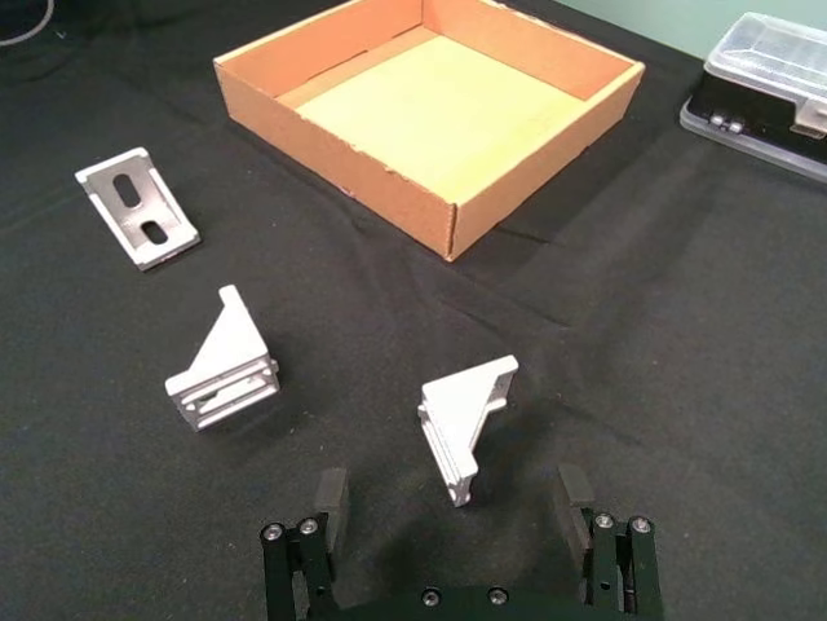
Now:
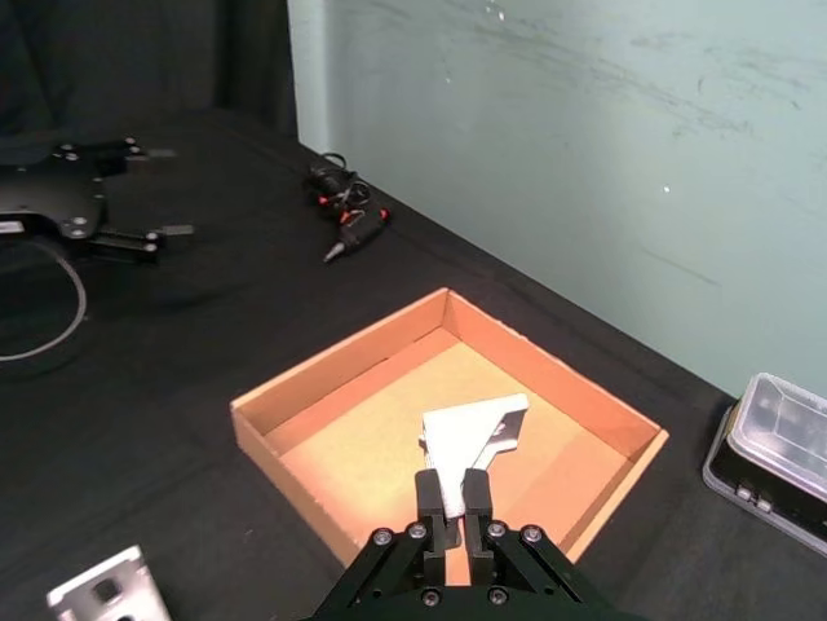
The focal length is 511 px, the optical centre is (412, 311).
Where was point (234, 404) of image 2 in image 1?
[217, 60]
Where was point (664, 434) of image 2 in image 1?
[639, 65]
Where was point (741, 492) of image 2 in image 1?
[714, 119]
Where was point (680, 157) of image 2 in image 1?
out of view
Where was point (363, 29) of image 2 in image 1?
out of view
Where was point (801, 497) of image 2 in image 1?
[771, 106]
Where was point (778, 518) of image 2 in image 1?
[746, 138]
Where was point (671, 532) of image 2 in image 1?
[644, 159]
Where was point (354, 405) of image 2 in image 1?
[338, 85]
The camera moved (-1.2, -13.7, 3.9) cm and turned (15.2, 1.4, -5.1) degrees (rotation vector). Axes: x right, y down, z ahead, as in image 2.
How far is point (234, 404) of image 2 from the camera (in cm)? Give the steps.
Match in image 1: (217, 60)
Lens distortion: small
With the camera's turn undone = (217, 60) rotated by (-15.2, -1.4, 5.1) degrees = (236, 196)
Shift in y = 196 - 404 = -208 px
Pixels from centre = 196 - 311 = -115 px
Depth = (focal length · move down - pixels from centre · move ahead) / shift = (511 · (-13.7) - (-115) · 3.9) / (-208) = (-7000.7 - (-448.5)) / (-208) = -6552.2 / (-208) = 31.5 cm
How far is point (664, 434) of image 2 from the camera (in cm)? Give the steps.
Match in image 1: (639, 65)
Lens distortion: small
With the camera's turn undone = (639, 65) rotated by (-15.2, -1.4, 5.1) degrees = (620, 236)
Shift in y = 236 - 434 = -198 px
Pixels from centre = 236 - 311 = -75 px
Depth = (focal length · move down - pixels from centre · move ahead) / shift = (511 · (-13.7) - (-75) · 3.9) / (-198) = (-7000.7 - (-292.5)) / (-198) = -6708.2 / (-198) = 33.9 cm
